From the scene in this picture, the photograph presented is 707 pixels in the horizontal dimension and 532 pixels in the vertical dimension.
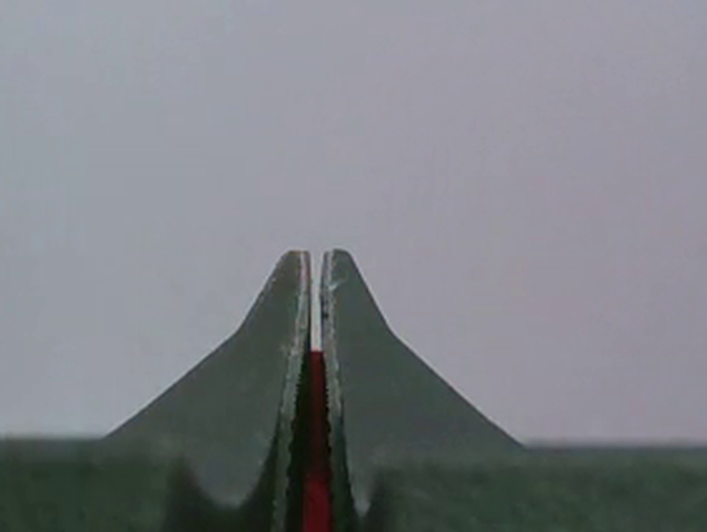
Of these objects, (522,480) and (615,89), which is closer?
(522,480)

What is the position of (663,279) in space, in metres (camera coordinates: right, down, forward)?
(0.164, 0.006, 0.532)

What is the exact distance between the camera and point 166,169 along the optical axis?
0.646 meters

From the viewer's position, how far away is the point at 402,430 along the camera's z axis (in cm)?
8.6

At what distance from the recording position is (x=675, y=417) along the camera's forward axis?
0.556 meters

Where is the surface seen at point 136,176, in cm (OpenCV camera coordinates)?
(-14.7, -6.1, 66.0)

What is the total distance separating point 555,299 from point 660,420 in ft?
0.283

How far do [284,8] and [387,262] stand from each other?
16.3 centimetres

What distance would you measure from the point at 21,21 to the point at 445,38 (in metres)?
0.306

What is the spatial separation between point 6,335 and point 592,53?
20.13 inches

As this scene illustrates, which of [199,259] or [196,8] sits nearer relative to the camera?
[196,8]

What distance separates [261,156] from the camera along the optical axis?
24.05 inches

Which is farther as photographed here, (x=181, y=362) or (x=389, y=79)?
(x=181, y=362)

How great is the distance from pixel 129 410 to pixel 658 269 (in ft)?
1.335

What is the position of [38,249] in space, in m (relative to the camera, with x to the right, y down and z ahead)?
(-0.234, -0.013, 0.728)

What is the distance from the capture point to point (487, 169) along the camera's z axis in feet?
1.806

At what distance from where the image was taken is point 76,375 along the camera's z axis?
2.491 feet

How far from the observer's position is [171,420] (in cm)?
8.9

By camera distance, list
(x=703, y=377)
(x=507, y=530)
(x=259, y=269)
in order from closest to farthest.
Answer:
(x=507, y=530)
(x=703, y=377)
(x=259, y=269)

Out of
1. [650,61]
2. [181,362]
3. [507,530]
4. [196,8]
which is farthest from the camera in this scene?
[181,362]

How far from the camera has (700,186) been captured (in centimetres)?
50.5

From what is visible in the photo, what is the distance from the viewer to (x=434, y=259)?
585 millimetres

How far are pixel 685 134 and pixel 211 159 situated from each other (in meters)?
0.290
